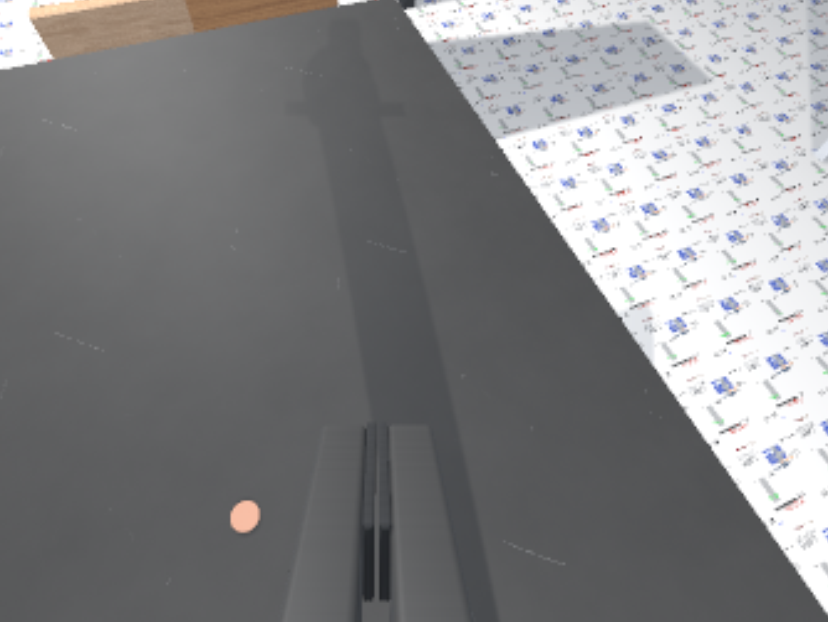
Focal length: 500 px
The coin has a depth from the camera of 372 millimetres.
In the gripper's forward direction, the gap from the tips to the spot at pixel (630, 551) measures 217 millimetres.
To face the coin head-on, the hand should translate 101 millimetres left and 188 millimetres down.
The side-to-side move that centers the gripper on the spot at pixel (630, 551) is 186 millimetres right.
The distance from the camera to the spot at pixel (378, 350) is 447 millimetres.
